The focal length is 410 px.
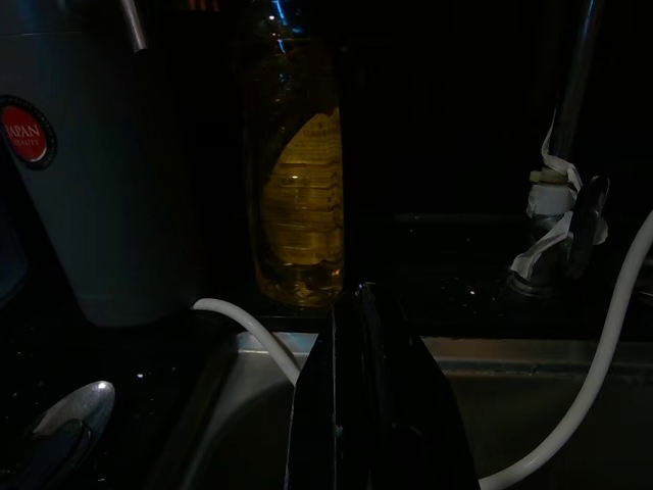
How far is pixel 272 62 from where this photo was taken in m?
0.28

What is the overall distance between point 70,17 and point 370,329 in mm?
257

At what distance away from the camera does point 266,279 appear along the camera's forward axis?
14.20 inches

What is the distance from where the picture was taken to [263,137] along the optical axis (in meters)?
0.31

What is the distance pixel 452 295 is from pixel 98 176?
286 mm

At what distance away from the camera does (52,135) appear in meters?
0.25

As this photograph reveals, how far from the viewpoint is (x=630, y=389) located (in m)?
0.30

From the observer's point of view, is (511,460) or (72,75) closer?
(72,75)

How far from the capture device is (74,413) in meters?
0.23

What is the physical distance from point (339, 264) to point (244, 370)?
0.373ft

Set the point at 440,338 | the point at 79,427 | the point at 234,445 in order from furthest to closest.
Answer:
the point at 440,338 → the point at 234,445 → the point at 79,427

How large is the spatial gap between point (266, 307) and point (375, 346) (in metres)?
0.29

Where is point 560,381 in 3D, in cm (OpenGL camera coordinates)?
(17.6, -10.9, -30.7)

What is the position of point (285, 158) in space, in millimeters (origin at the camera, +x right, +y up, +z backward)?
(-32, 61, -317)

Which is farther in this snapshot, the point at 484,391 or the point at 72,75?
the point at 484,391

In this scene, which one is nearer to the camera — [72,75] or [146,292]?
[72,75]

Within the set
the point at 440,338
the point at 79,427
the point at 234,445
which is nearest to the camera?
the point at 79,427

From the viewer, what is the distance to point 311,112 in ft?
0.97

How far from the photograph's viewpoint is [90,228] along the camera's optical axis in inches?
11.20

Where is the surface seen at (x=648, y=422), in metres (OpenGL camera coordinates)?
(0.227, -0.131, -0.288)

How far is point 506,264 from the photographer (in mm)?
379

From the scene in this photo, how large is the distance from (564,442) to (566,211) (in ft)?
0.54

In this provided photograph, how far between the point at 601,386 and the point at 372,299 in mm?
289
